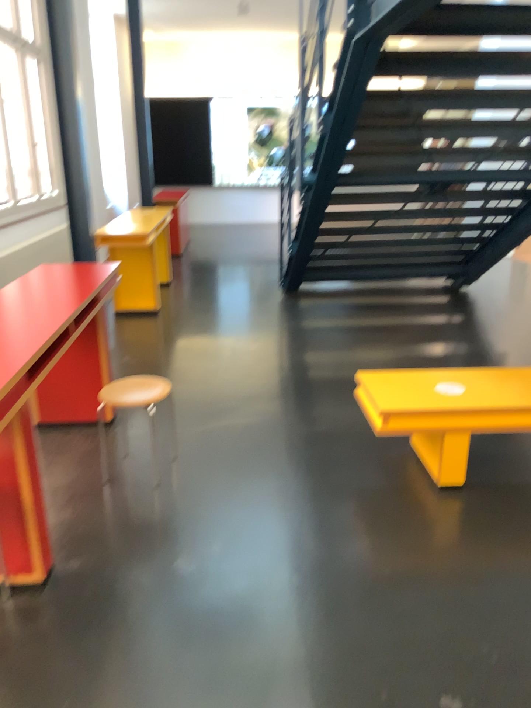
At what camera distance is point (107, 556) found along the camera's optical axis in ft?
7.89

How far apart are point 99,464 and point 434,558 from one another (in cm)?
175

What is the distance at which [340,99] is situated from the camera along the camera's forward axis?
11.3 feet

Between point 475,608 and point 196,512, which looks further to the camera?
point 196,512

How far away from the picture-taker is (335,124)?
12.0 feet

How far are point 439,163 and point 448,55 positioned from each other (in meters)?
1.23

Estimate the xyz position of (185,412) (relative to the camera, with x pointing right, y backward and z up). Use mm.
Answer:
(-511, -3779, -425)

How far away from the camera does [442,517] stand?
8.69 feet

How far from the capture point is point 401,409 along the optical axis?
2.72 metres

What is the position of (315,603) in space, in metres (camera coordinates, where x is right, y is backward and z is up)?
(0.19, -2.15, -0.94)

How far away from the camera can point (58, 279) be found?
10.6 feet

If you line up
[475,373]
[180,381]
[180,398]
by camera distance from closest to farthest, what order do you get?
[475,373] → [180,398] → [180,381]

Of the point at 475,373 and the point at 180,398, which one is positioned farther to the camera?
the point at 180,398

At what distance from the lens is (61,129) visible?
169 inches

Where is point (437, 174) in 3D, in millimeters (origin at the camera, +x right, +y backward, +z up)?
(1381, -4680, 1376)

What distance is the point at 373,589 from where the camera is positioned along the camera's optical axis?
221 centimetres

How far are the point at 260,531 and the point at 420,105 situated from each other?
2913mm

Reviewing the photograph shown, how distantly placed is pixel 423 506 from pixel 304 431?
0.95m

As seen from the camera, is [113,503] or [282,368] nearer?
[113,503]

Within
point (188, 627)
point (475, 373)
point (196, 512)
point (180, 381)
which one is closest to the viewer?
point (188, 627)

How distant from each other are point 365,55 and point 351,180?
5.73 ft

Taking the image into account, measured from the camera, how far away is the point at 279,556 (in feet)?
7.89

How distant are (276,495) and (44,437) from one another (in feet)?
4.88
